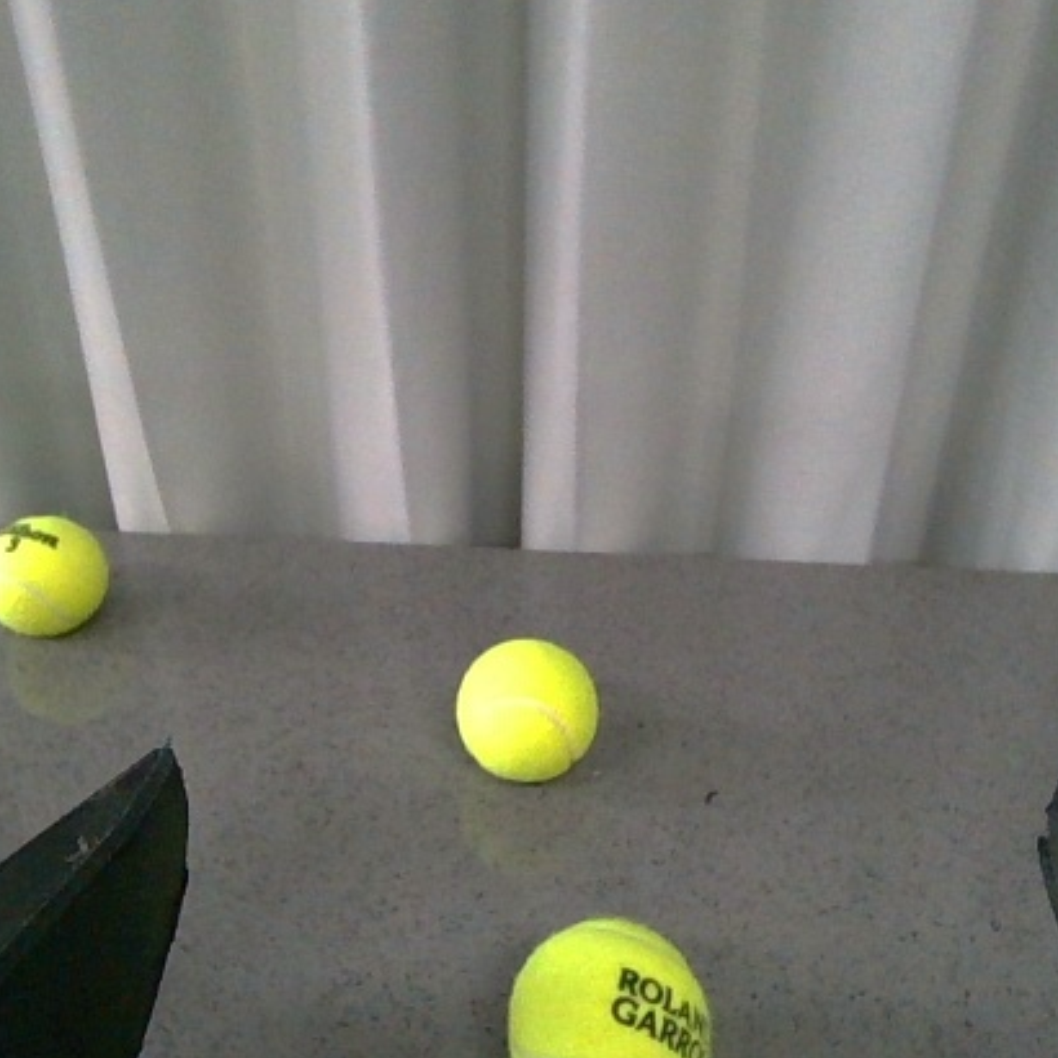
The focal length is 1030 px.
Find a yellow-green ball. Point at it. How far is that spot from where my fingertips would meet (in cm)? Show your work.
Where the fingertips would meet: pixel (595, 785), depth ≈ 10.0 cm
Yellow-green ball: pixel (607, 1007), depth ≈ 32.4 cm
Ahead = object depth - fingertip depth = 32.4 - 10.0 = 22.4 cm
Right of the fingertips ≈ 2.1 cm
Down from the fingertips ≈ 12.1 cm
Total distance = √(ahead² + right² + down²) = √(22.4² + 2.1² + 12.1²) = 25.5 cm
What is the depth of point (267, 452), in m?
0.702
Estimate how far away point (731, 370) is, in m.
0.646
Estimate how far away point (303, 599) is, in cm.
63.3
